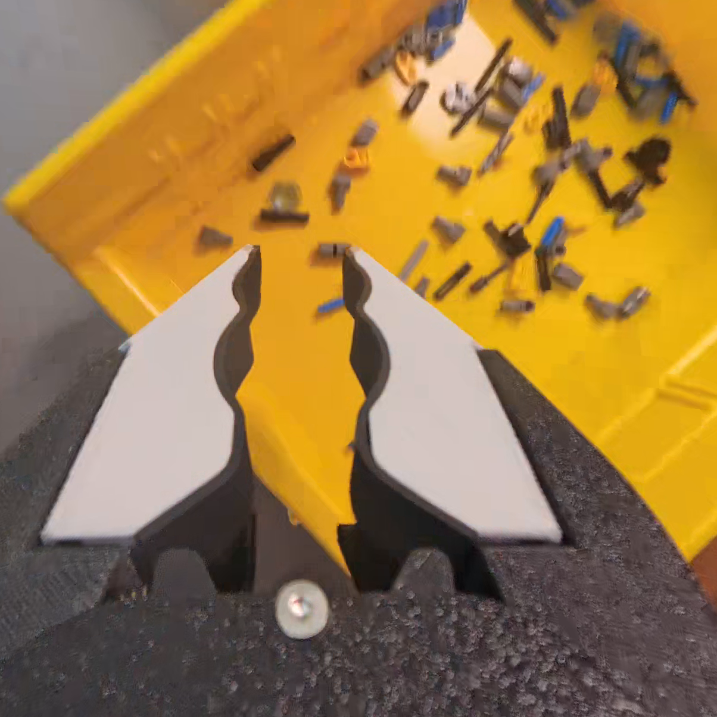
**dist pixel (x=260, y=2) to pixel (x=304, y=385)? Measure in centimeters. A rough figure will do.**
16 cm

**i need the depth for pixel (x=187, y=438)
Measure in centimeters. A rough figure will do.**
8 cm

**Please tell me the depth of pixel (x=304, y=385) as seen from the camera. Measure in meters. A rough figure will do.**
0.24 m

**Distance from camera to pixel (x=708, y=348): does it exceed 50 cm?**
no

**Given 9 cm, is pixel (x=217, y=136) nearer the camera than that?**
no

